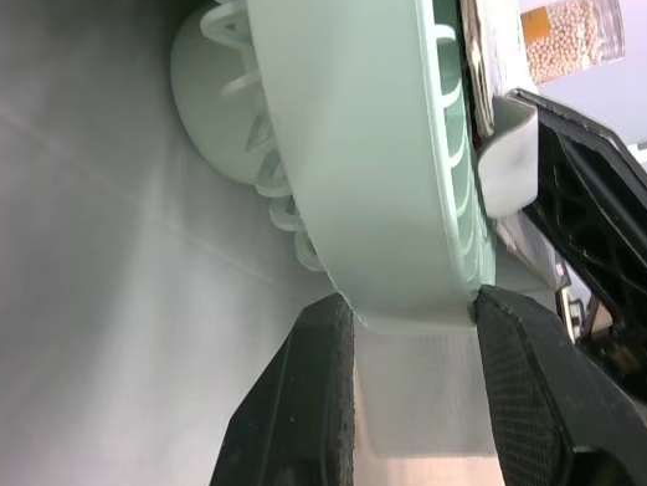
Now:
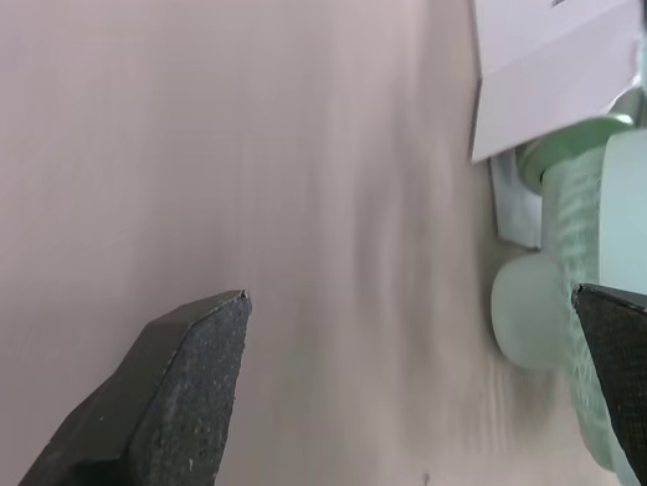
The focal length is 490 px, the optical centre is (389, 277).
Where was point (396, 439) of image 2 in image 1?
out of view
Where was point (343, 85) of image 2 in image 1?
out of view
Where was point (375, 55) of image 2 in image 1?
out of view
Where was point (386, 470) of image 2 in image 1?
out of view
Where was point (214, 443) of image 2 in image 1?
on the gripper
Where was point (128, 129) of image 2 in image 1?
out of view
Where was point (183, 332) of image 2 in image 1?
on the gripper
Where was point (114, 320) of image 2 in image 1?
out of view
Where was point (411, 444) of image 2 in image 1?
out of view
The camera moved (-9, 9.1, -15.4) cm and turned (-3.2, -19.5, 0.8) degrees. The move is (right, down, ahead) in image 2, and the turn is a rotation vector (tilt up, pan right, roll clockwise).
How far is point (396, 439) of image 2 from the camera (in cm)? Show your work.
Same point in image 1: out of view, so can't triangulate
Estimated depth ≈ 18.4 cm
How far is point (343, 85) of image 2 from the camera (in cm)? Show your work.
Same point in image 1: out of view, so can't triangulate
Estimated depth ≈ 19.3 cm
